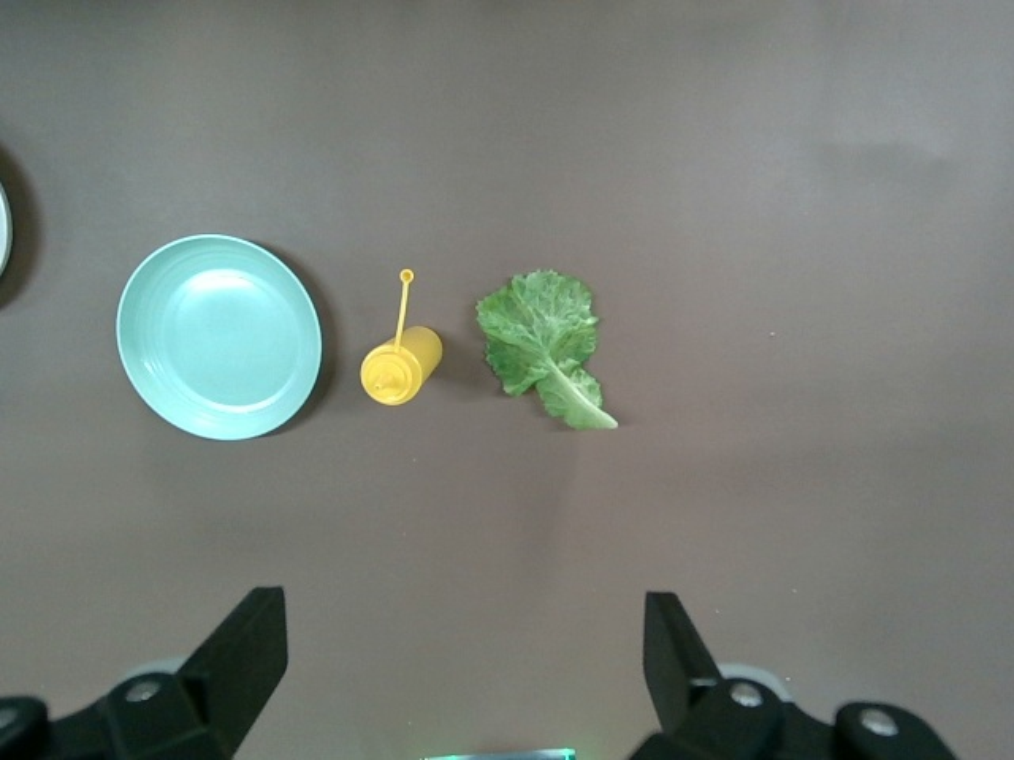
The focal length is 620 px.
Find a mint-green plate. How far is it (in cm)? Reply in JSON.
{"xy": [216, 320], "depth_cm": 60.3}
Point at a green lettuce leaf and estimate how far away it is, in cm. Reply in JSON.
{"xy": [536, 320], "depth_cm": 58.9}
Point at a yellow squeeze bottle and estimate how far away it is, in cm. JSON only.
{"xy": [400, 364], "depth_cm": 46.2}
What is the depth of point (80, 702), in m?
0.69
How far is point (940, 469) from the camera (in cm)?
63.1
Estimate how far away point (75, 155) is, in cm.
58.0
